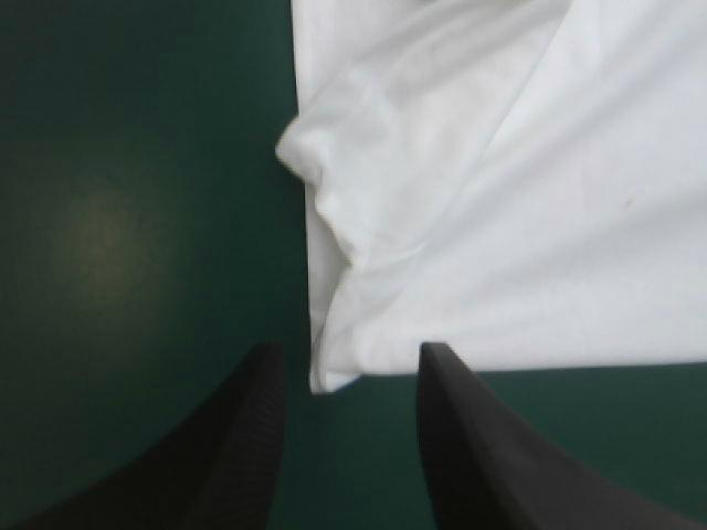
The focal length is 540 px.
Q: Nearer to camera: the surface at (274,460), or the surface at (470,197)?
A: surface at (274,460)
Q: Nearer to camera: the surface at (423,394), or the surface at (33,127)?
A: surface at (423,394)
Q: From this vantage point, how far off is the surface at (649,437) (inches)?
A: 10.1
